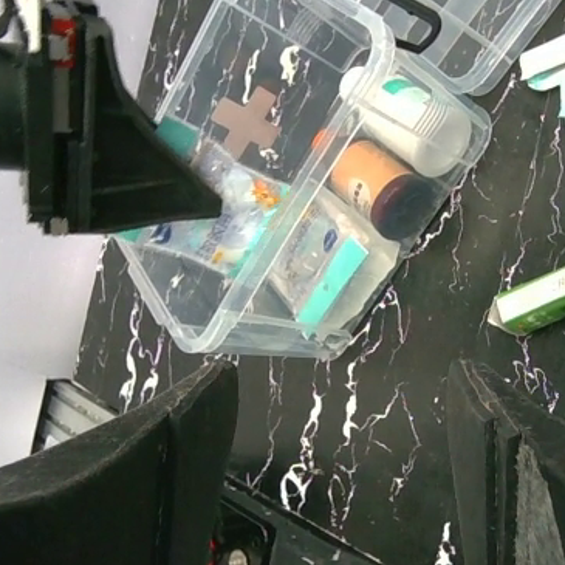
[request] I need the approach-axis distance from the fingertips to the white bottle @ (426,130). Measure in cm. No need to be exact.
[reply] 21 cm
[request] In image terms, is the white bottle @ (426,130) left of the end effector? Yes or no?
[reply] no
